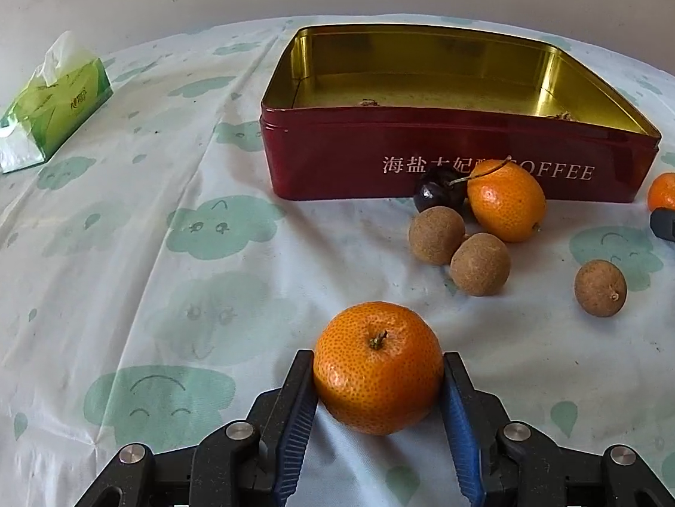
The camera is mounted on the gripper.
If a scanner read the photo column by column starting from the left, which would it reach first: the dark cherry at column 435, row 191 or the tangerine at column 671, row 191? the dark cherry
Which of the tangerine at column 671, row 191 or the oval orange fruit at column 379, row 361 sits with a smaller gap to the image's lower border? the oval orange fruit
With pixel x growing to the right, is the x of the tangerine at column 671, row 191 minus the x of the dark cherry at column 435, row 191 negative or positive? positive
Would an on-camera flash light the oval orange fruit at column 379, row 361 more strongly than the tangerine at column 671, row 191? yes
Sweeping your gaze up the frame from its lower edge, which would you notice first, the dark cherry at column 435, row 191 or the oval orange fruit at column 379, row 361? the oval orange fruit
